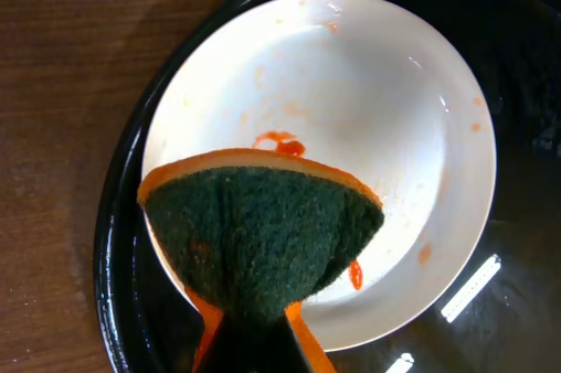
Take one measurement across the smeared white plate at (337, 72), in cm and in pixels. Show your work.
Actual span ≈ 18.3 cm
Edge pixels: (214, 33), (462, 267)
Span in the image = √((462 − 214)² + (267 − 33)²) = 341 px
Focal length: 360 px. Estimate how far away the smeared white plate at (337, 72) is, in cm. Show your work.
Depth = focal length × actual span ÷ span in the image = 360 × 18.3 ÷ 341 = 19.3 cm
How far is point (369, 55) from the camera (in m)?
0.188
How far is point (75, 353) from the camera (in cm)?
21.2
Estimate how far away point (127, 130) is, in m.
0.172
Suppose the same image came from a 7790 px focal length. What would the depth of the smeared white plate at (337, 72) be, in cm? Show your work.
Depth = focal length × actual span ÷ span in the image = 7790 × 18.3 ÷ 341 = 418.1 cm
